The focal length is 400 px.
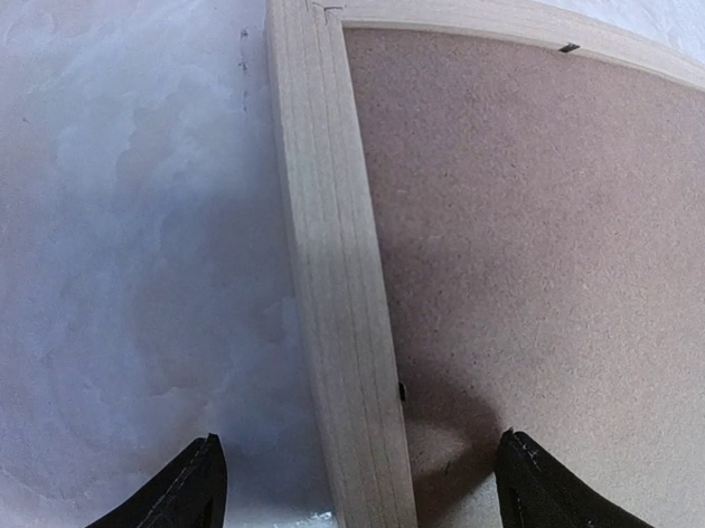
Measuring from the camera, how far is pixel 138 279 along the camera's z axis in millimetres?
98

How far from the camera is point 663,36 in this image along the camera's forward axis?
16.4 cm

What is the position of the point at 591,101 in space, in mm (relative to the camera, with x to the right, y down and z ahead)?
(86, -59, 116)

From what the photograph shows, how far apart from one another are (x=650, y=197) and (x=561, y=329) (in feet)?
0.223

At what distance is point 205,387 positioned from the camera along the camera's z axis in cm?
10.0

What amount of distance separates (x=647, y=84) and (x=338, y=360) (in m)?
0.167

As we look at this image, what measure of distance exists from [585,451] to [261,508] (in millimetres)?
105

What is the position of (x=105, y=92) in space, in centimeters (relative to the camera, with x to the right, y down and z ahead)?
(-7.7, -5.3, 9.8)

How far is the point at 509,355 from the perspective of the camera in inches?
4.01

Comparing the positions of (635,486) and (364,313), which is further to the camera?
(635,486)

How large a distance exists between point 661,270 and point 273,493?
15.4 cm

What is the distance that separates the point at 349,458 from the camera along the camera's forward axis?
8.4 cm

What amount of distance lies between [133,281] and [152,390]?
0.031 meters

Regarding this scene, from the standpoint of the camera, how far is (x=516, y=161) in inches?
4.23

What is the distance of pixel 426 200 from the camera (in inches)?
3.99

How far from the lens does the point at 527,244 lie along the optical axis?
10.6cm

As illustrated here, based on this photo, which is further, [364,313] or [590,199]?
[590,199]

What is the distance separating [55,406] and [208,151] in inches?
3.52

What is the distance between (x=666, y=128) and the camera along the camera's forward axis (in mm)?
124

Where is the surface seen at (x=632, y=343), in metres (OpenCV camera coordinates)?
(0.097, 0.028, 0.111)

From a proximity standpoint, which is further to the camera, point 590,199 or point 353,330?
point 590,199
